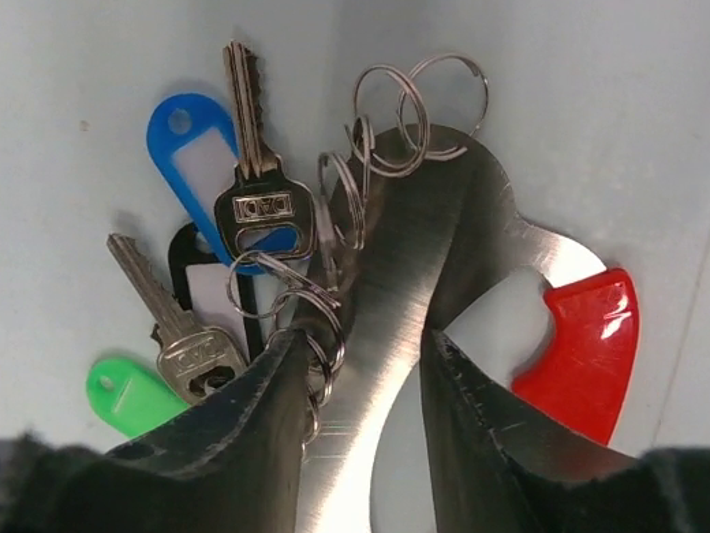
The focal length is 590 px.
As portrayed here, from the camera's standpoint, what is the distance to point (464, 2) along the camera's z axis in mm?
128

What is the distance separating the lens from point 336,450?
164 millimetres

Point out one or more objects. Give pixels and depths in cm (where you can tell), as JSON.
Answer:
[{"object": "keyring", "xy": [333, 204]}, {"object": "keys", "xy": [261, 197], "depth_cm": 14.5}]

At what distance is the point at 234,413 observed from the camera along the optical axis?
0.090 metres

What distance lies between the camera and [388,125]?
13.9 cm

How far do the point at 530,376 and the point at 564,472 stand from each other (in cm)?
9.1

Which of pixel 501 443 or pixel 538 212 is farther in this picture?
pixel 538 212

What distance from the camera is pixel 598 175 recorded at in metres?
0.134

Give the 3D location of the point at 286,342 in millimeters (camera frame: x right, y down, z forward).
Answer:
(-15, 17, 129)

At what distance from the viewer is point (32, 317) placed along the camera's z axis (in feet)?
0.563

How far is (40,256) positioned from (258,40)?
0.087 meters

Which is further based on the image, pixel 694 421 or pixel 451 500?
pixel 694 421

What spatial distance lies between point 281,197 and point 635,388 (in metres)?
0.101

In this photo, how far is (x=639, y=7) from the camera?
12.2cm

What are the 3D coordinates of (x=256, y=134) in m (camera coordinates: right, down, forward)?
(-0.024, -0.032, 0.142)

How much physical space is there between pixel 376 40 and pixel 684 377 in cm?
11.1

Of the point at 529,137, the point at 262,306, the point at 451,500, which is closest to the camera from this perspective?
the point at 451,500

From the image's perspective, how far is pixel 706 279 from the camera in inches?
5.36
